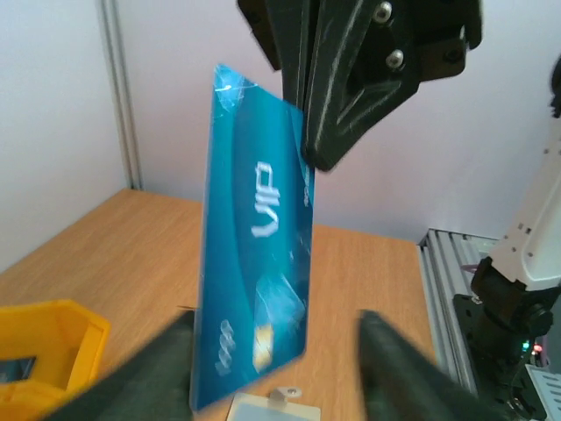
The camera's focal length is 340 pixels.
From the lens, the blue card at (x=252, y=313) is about 4 inches away.
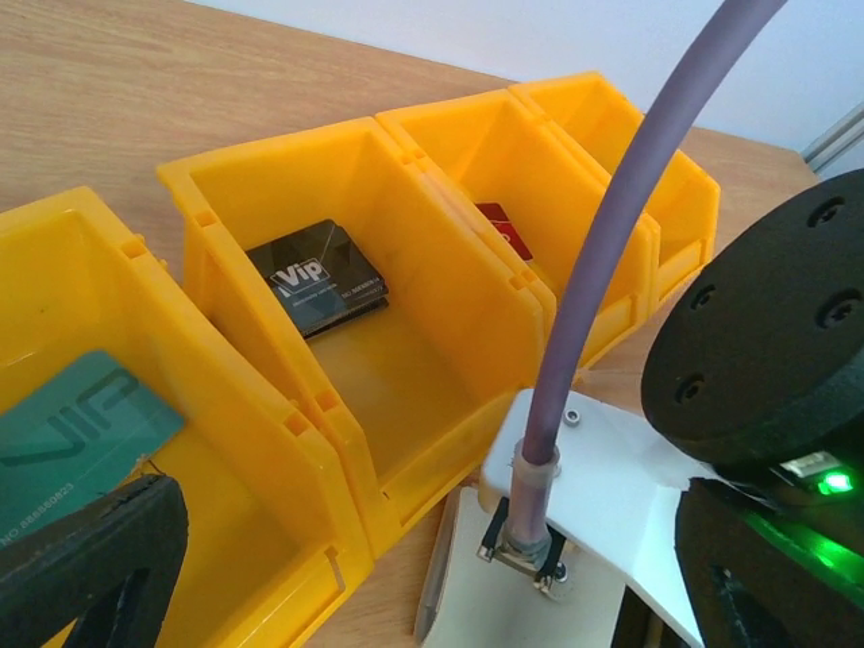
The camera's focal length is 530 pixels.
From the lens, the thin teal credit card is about 9 inches away.
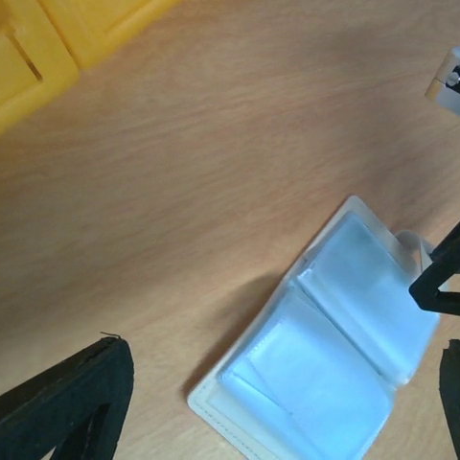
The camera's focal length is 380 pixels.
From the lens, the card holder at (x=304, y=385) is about 8 inches away.
